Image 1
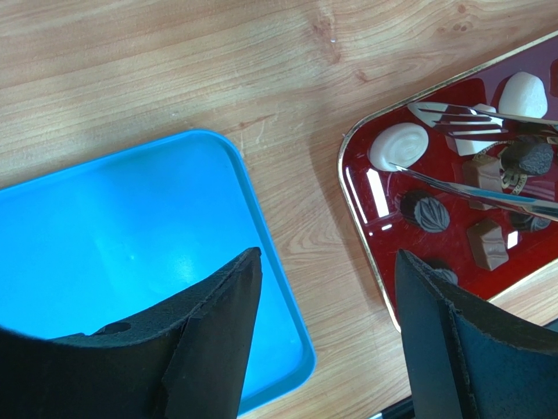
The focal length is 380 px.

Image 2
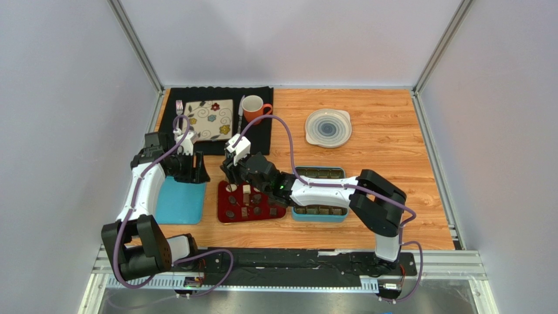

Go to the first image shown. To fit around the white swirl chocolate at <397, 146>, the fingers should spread 2.7 cm.
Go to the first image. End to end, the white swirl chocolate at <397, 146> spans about 4.0 cm.
